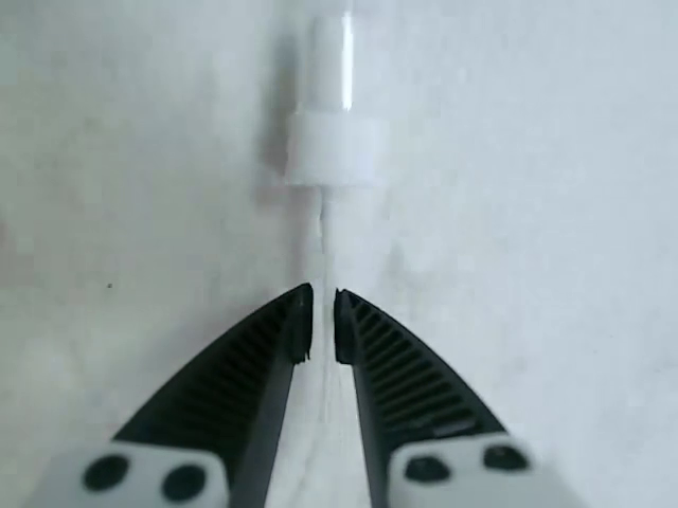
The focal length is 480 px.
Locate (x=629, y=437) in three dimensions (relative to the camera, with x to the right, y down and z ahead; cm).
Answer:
(9.6, 6.1, 15.7)

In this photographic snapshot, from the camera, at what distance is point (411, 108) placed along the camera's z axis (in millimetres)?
136

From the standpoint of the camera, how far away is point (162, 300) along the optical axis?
0.132 meters

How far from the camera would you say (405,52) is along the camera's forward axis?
135 millimetres

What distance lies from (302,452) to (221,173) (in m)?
0.086

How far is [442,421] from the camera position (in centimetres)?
9.0

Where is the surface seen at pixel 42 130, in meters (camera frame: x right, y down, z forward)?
(-0.075, -0.030, 0.124)

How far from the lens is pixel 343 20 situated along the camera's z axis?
0.132 metres

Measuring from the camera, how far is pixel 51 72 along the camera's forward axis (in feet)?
0.404

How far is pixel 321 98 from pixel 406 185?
0.034 m

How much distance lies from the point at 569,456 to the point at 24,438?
0.161m

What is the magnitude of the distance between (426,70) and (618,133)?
6.3cm

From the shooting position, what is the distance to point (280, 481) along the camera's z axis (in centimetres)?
14.5

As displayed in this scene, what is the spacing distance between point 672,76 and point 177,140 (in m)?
0.150

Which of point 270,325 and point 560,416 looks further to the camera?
point 560,416

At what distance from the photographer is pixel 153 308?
132 millimetres

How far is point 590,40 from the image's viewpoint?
143 mm

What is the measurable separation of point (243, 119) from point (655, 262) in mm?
134

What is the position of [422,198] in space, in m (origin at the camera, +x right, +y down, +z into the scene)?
(0.026, -0.015, 0.139)
